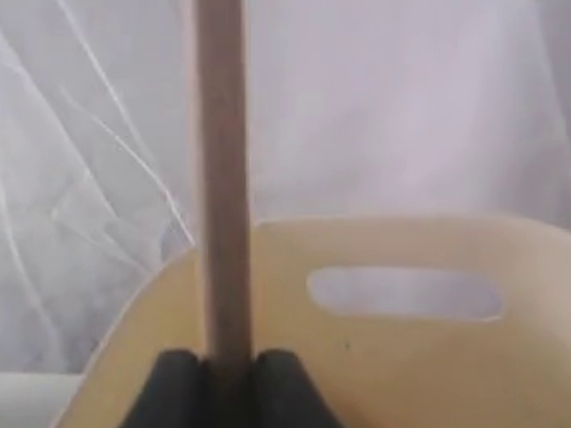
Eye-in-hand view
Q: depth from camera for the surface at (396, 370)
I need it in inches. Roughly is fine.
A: About 14 in.
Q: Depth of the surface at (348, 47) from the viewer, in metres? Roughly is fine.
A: About 0.36 m.
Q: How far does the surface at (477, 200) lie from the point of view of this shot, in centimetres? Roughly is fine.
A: About 40 cm.
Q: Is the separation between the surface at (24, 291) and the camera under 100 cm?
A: Yes.
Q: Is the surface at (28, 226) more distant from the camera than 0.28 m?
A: Yes.
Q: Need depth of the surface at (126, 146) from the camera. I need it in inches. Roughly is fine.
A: About 18 in.
